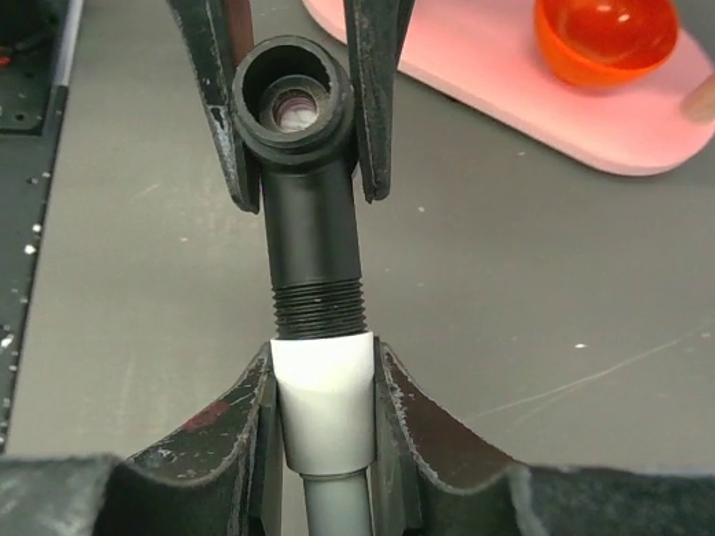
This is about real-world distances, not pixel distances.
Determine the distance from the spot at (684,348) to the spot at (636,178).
0.149 m
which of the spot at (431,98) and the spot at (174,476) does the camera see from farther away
the spot at (431,98)
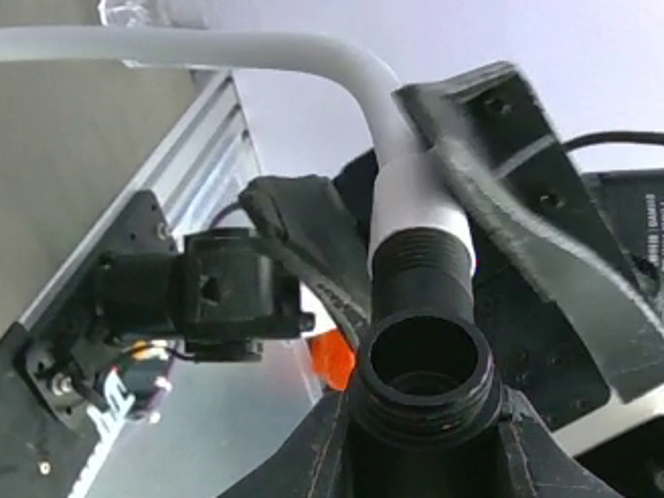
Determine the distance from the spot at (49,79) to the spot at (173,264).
0.146 m
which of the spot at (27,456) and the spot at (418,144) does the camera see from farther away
the spot at (27,456)
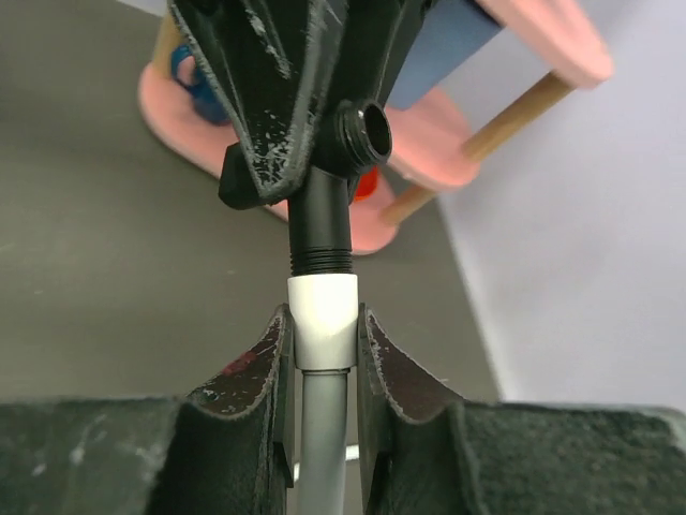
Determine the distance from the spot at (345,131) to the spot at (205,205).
0.421 m
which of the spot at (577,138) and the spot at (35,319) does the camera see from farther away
the spot at (577,138)
